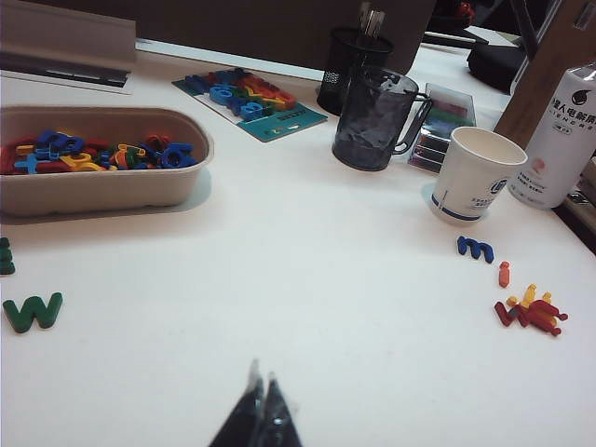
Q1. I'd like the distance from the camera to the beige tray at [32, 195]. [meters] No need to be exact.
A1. 0.31 m

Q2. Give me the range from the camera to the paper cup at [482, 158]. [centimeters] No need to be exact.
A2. 39 cm

